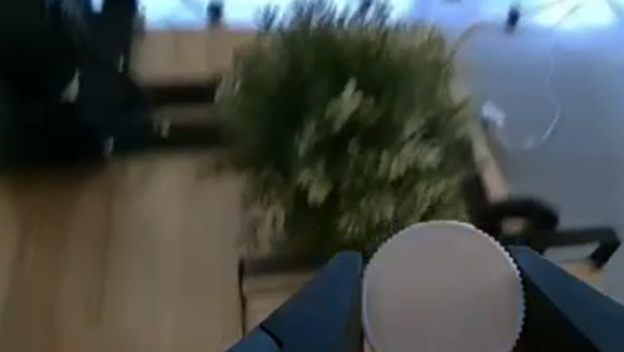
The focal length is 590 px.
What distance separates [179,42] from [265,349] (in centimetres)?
62.0

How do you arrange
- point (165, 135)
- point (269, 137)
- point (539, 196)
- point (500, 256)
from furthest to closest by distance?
point (539, 196)
point (165, 135)
point (269, 137)
point (500, 256)

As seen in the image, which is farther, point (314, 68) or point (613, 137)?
point (613, 137)

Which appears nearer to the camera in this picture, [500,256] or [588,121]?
[500,256]

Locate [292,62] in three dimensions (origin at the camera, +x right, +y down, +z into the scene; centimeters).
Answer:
(-1.1, -6.8, 35.9)

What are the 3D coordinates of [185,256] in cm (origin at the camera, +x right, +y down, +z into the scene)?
(-10.0, 6.4, 49.0)

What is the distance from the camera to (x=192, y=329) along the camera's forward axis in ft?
1.476

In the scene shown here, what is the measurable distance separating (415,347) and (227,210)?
0.439 meters

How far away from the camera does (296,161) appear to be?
0.348 metres

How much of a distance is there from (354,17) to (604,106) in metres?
1.976

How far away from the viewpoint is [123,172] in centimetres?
53.9

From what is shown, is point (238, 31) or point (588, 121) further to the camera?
point (588, 121)

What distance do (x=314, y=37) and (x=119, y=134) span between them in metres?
0.252

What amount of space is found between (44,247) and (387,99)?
0.305 metres

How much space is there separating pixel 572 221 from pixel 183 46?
1.419m

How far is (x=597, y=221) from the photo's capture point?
1.705 m

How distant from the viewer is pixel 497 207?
1.638 feet

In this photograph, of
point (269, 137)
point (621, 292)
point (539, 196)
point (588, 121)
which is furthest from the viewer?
point (588, 121)

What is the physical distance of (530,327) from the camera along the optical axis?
84 millimetres

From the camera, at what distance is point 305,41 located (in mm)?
359

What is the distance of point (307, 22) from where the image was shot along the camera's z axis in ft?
1.194

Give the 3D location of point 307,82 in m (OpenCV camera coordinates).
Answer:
(-0.002, -0.055, 0.354)

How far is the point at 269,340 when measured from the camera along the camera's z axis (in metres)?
0.071
